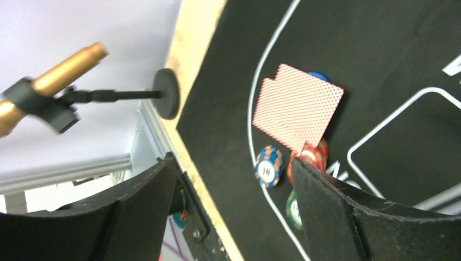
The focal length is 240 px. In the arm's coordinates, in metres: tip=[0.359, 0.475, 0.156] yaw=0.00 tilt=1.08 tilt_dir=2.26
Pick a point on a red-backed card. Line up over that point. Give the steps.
Red-backed card: at (298, 106)
Where the gripper would land: (337, 153)
Gap right in the image ≈ -0.040 m
Gap up in the image ≈ 0.048 m
Image right, in the arm's axes = (cos(yaw), sin(yaw)) = (cos(0.00), sin(0.00)) = (1.000, 0.000)
Image up, in the arm's axes = (-sin(yaw), cos(yaw)) = (0.000, 1.000)
Move = gap right · image right + gap up · image up = -0.040 · (1.000, 0.000) + 0.048 · (0.000, 1.000) = (-0.040, 0.048) m
Target = tip + move = (0.359, 0.475) + (-0.040, 0.048) = (0.319, 0.523) m
Distance to move = √((-0.040)² + 0.048²) = 0.062 m
Lined up before moving (within 0.02 m)? 0.062 ≥ 0.02, so no
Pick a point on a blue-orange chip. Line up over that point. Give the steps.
Blue-orange chip: at (268, 166)
Where the gripper would land: (337, 153)
Gap right in the image ≈ -0.082 m
Gap up in the image ≈ -0.025 m
Image right, in the arm's axes = (cos(yaw), sin(yaw)) = (cos(0.00), sin(0.00)) = (1.000, 0.000)
Image up, in the arm's axes = (-sin(yaw), cos(yaw)) = (0.000, 1.000)
Move = gap right · image right + gap up · image up = -0.082 · (1.000, 0.000) + (-0.025) · (0.000, 1.000) = (-0.082, -0.025) m
Target = tip + move = (0.359, 0.475) + (-0.082, -0.025) = (0.277, 0.450) m
Distance to move = √((-0.082)² + (-0.025)²) = 0.086 m
Lined up before moving (within 0.02 m)? 0.086 ≥ 0.02, so no
